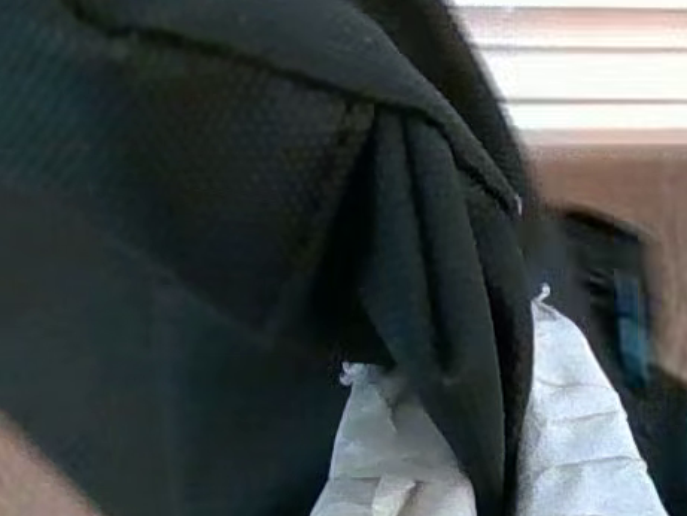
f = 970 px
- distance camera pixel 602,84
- 0.784 m
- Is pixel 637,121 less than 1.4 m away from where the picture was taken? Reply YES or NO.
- YES
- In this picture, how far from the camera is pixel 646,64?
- 0.789 m
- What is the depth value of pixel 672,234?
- 0.851 m
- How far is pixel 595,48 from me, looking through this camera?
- 0.787 m
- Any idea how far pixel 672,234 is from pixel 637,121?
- 0.124 m
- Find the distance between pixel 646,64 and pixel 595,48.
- 0.044 m
